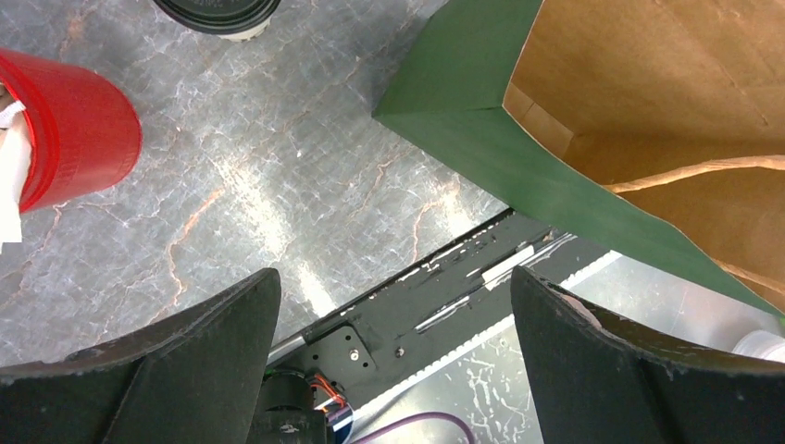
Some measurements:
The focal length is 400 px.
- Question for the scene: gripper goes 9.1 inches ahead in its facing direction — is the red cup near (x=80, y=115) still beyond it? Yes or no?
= no
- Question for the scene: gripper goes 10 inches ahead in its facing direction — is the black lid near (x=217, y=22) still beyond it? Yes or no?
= no
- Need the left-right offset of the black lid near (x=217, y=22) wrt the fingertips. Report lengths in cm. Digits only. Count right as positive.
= -11.0
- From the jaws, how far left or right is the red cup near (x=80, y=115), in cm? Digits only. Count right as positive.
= -20.1
